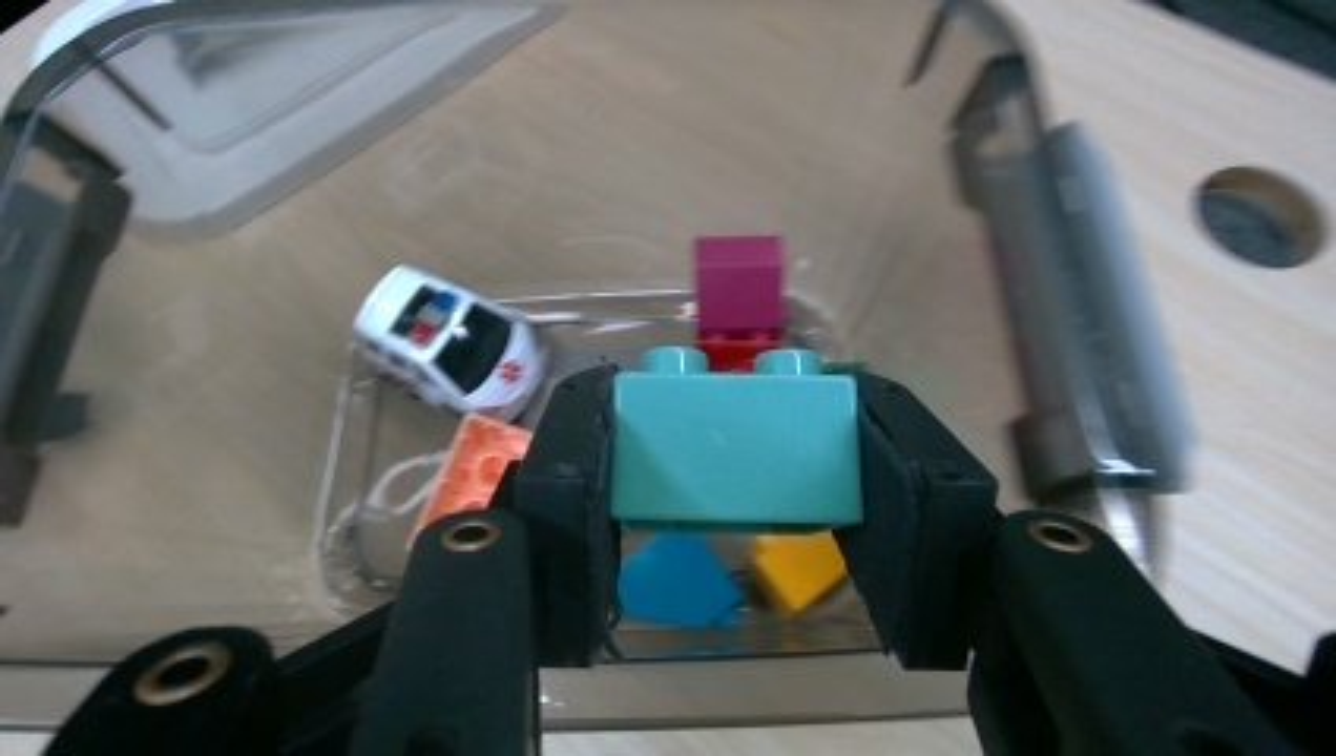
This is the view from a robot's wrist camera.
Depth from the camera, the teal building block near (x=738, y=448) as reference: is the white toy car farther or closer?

farther

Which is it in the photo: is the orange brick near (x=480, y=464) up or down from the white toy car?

down

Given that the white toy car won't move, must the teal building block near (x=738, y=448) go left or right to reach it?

left

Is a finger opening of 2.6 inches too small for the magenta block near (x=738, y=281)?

no

